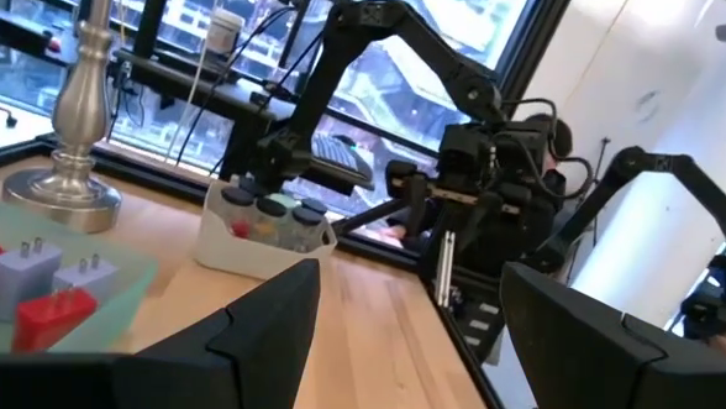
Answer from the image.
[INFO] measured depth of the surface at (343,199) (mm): 1142
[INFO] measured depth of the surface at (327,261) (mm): 726
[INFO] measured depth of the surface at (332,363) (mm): 473
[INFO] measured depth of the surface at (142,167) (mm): 747
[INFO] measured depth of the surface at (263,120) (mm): 1092
